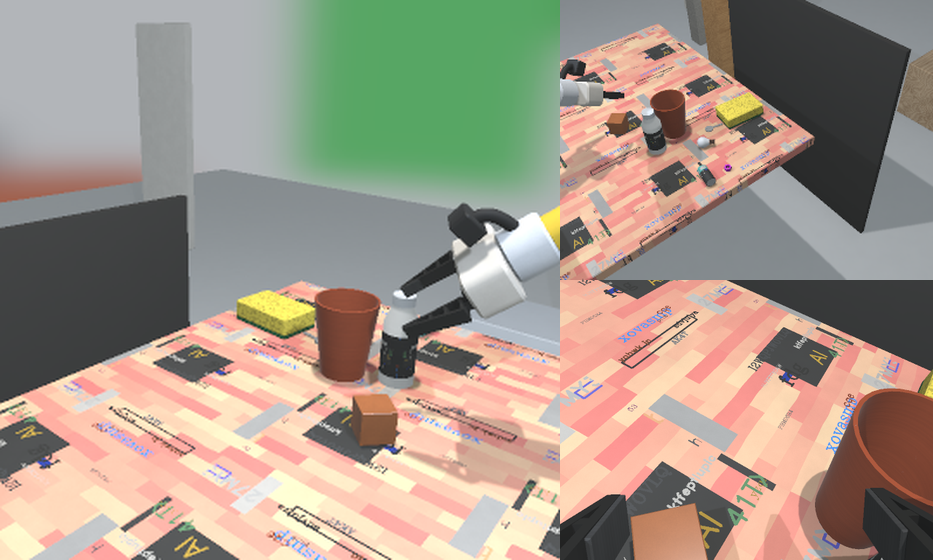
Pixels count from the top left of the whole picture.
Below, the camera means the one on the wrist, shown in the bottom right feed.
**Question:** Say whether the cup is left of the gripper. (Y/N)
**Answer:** N

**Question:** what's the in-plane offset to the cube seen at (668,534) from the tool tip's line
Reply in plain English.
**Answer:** Needs 4.7 cm left and 6.0 cm down to point at the cube seen at (668,534).

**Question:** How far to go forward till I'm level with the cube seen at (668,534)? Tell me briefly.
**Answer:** 7.9 cm along the approach axis.

